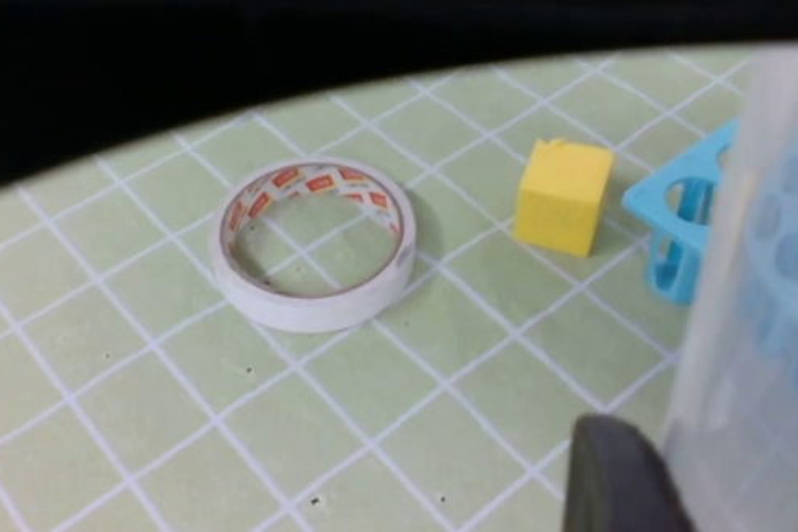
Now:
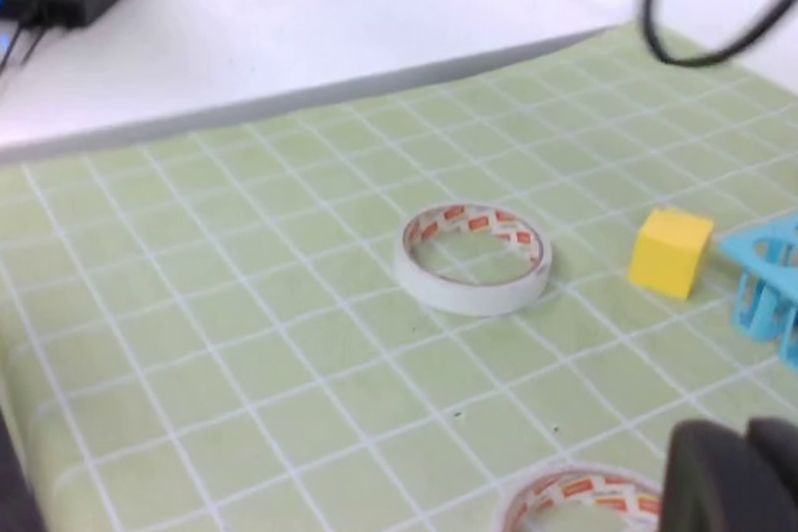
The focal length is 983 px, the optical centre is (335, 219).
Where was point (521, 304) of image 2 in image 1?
[384, 304]
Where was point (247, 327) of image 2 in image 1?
[25, 408]
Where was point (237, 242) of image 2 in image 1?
[5, 266]
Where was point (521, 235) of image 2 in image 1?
[375, 197]
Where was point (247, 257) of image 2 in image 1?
[20, 288]
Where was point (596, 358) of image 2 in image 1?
[484, 371]
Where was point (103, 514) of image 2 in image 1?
out of view
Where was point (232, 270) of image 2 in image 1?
[1, 314]
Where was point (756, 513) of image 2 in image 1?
on the gripper
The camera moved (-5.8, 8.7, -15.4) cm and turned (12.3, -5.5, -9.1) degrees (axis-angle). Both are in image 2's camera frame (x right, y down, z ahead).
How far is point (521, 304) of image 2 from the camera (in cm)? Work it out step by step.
Same point in image 1: (384, 304)
Lens distortion: small
With the camera's turn undone = (384, 304) rotated by (-12.3, 5.5, 9.1) degrees = (451, 540)
Parallax in y = 540 - 304 = 236 px
Pixels from centre = 540 - 219 = 321 px
Depth = (focal length · move down - pixels from centre · move ahead) / parallax = (983 · 8.7 - 321 · (-15.4)) / 236 = (8552.1 - (-4943.4)) / 236 = 13495.5 / 236 = 57.2 cm
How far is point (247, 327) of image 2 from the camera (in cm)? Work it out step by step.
Same point in image 1: (25, 408)
Lens distortion: small
With the camera's turn undone = (25, 408) rotated by (-12.3, 5.5, 9.1) degrees = (67, 583)
Parallax in y = 583 - 327 = 256 px
Pixels from centre = 583 - 219 = 364 px
Depth = (focal length · move down - pixels from centre · move ahead) / parallax = (983 · 8.7 - 364 · (-15.4)) / 256 = (8552.1 - (-5605.6)) / 256 = 14157.7 / 256 = 55.3 cm
